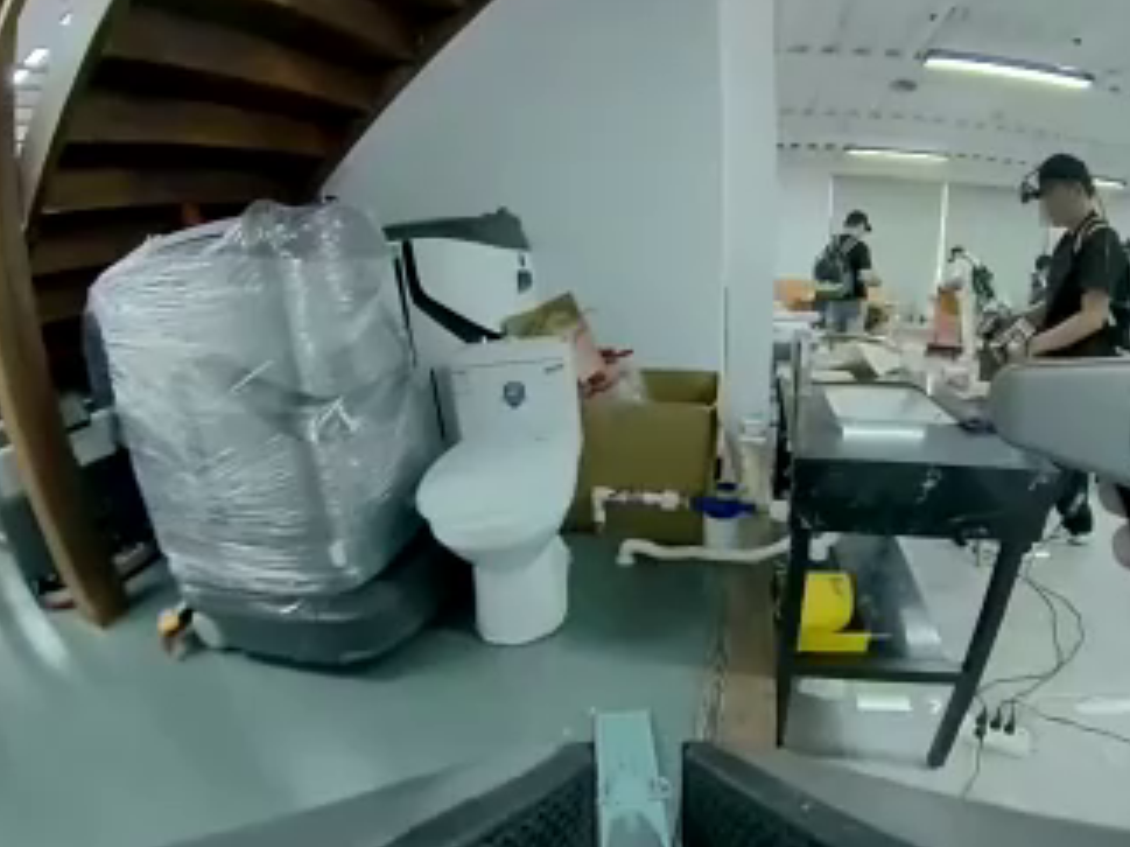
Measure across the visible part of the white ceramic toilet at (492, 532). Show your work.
Real span ≈ 86.7 cm
Edge pixels: (483, 638), (510, 341)
Span in the image = √((510 − 483)² + (638 − 341)²) = 298 px
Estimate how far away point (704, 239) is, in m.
2.025
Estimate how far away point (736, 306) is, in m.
2.531
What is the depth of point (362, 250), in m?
1.193
